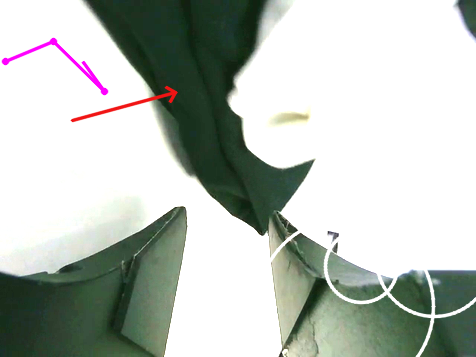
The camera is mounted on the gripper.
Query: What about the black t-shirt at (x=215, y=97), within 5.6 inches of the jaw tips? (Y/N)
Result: Y
